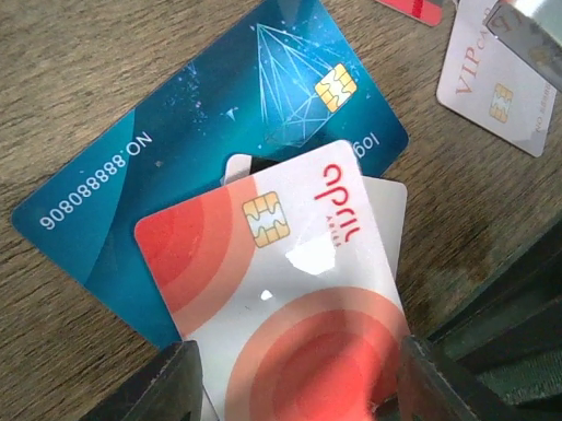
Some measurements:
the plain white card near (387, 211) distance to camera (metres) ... 0.120
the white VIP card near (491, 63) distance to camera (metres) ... 0.134
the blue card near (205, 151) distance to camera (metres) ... 0.096
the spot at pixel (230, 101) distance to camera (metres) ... 0.098
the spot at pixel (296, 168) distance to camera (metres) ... 0.101
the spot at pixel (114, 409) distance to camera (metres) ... 0.064
